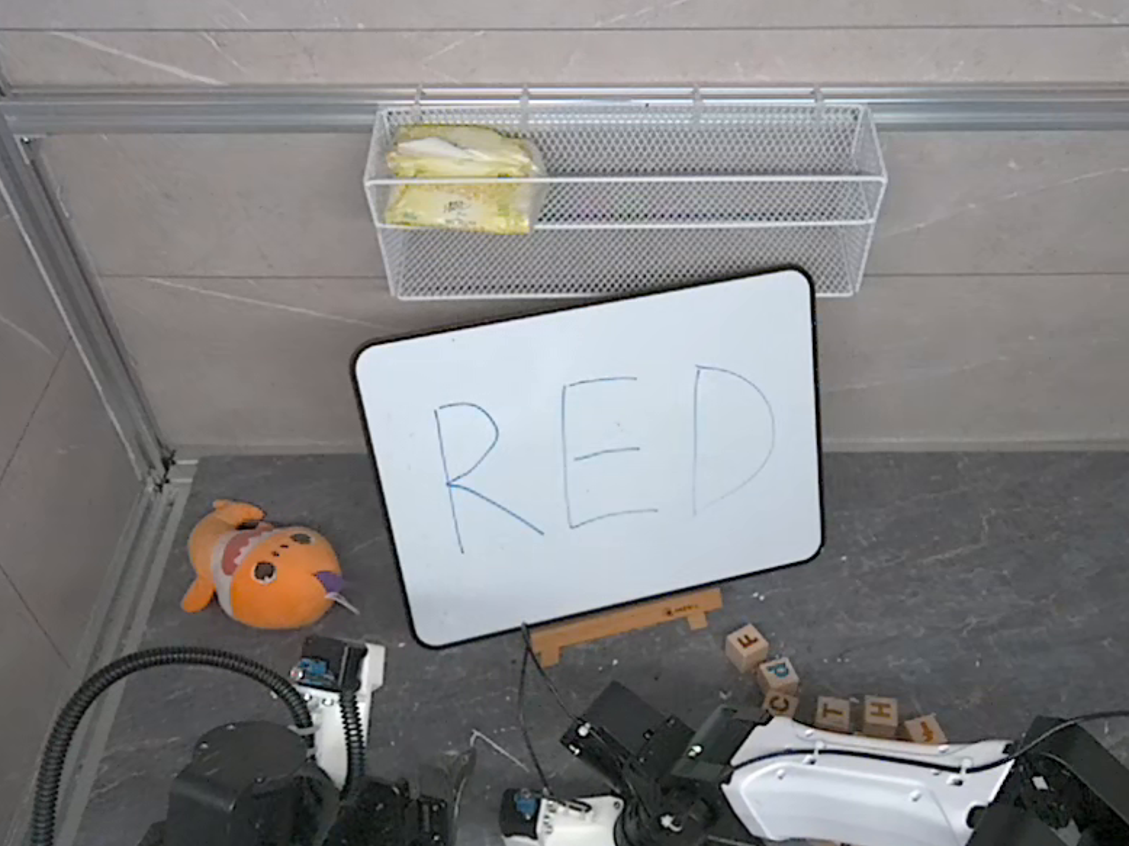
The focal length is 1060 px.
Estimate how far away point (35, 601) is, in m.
1.026
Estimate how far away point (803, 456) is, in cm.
101.3
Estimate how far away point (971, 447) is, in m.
1.262
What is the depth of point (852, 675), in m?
1.040
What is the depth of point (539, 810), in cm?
80.5
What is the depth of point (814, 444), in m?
1.017
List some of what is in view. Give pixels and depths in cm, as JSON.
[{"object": "wooden easel stand", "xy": [697, 610], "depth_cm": 104.0}, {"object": "white dry-erase board", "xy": [555, 465], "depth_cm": 95.3}, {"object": "orange plush toy", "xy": [273, 576], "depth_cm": 101.2}]
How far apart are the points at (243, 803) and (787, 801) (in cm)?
30.4
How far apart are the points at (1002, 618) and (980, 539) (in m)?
0.106
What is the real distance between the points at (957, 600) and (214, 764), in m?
0.805
